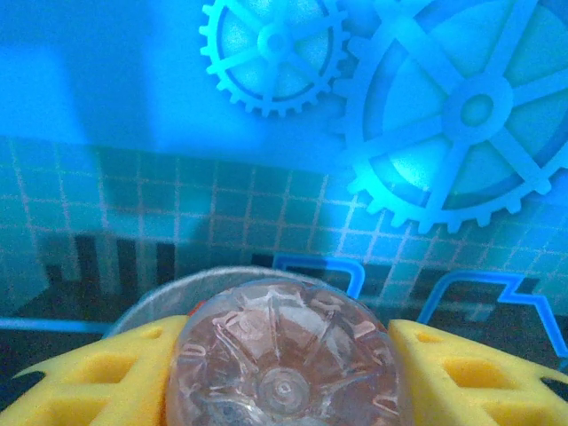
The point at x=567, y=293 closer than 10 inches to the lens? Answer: No
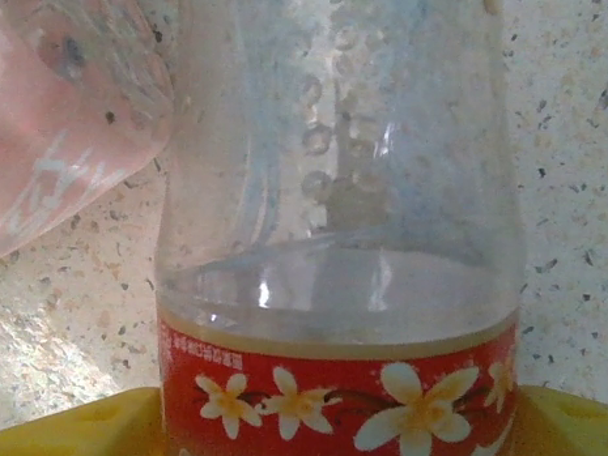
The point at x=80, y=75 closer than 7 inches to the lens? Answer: Yes
